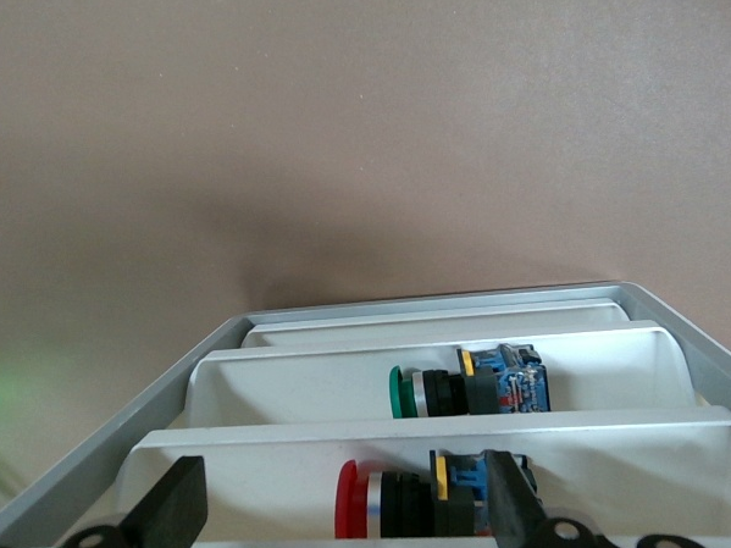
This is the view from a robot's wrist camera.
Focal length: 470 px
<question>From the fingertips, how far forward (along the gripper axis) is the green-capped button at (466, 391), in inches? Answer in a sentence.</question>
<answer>The fingertips would draw even with the green-capped button at (466, 391) after a forward move of 2.4 in.</answer>
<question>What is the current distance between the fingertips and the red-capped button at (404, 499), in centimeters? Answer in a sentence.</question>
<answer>From the fingertips, the distance to the red-capped button at (404, 499) comes to 2.8 cm.</answer>
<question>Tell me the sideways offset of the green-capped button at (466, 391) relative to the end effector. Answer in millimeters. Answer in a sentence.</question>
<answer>Lining my fingers up with the green-capped button at (466, 391) takes a sideways move of 53 mm to the right.</answer>
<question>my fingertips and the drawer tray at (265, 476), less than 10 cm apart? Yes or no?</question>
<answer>Yes.</answer>
